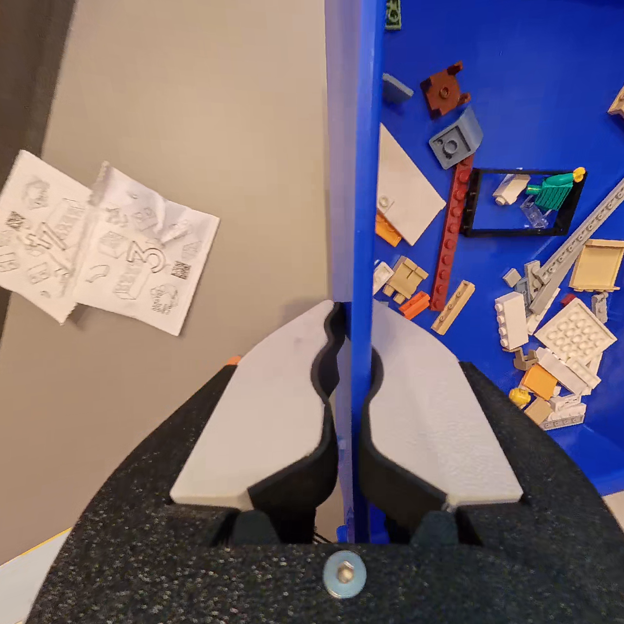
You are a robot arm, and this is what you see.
The camera sees pixel (466, 328) at a depth of 20.3 centimetres.
Comparing pixel (72, 119) with pixel (502, 423), the nearer to the camera is pixel (502, 423).
The depth of pixel (334, 192) is 14.1 centimetres.
